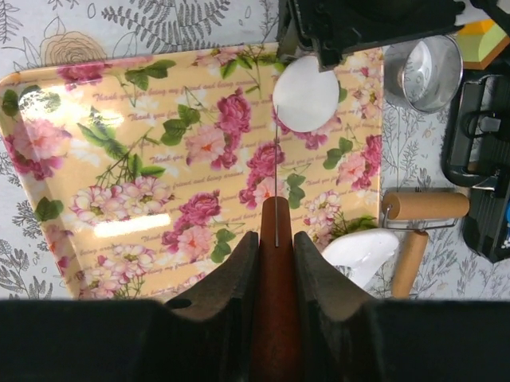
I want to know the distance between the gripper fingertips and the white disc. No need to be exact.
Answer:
~18 cm
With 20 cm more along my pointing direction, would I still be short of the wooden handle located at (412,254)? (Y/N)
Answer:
N
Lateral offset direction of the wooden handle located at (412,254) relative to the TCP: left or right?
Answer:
right
